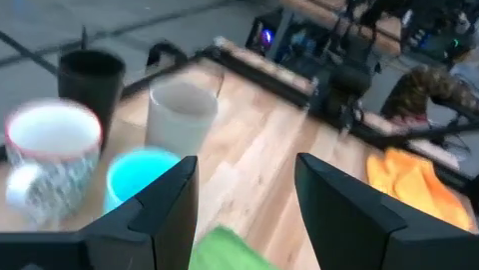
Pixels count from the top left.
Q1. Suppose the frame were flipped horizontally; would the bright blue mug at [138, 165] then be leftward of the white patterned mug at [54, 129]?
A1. yes

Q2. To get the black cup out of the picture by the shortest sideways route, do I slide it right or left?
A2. left

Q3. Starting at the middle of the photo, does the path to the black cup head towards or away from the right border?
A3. away from

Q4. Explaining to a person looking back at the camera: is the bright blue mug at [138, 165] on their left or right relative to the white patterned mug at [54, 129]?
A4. left

